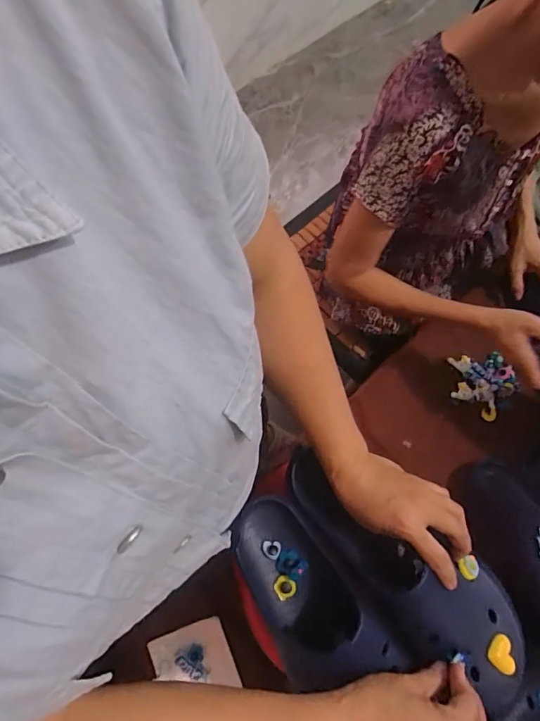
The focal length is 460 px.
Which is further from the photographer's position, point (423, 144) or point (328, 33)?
point (328, 33)

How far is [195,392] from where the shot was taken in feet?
0.750

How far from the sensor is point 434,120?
1.715 ft

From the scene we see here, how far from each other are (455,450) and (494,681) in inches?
15.68

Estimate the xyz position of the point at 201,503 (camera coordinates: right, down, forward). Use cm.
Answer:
(-4.1, 8.6, 27.8)

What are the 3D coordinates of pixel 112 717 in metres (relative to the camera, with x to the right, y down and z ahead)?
(-0.111, 0.251, 0.324)

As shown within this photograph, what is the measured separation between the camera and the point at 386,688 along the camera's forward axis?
1.265ft

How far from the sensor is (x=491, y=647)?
449mm

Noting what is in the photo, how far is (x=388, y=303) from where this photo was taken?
709 mm

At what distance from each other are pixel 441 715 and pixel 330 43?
2.119m

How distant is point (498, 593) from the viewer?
0.473 meters

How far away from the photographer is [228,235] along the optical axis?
22.1 cm

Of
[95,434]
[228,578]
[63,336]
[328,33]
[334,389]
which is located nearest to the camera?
[63,336]

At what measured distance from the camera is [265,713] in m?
0.360

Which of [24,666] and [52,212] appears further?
[24,666]

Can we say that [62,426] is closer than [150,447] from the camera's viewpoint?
Yes

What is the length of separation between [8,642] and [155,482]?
0.276 ft

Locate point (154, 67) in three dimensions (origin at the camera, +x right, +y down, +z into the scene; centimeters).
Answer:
(-4.1, -10.4, 16.3)

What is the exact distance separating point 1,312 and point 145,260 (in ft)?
0.188

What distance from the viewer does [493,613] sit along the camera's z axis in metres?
0.461

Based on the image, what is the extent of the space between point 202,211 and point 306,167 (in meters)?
1.601

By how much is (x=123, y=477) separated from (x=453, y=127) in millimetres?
544

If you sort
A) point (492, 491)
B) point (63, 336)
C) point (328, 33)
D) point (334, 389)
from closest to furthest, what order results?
1. point (63, 336)
2. point (334, 389)
3. point (492, 491)
4. point (328, 33)
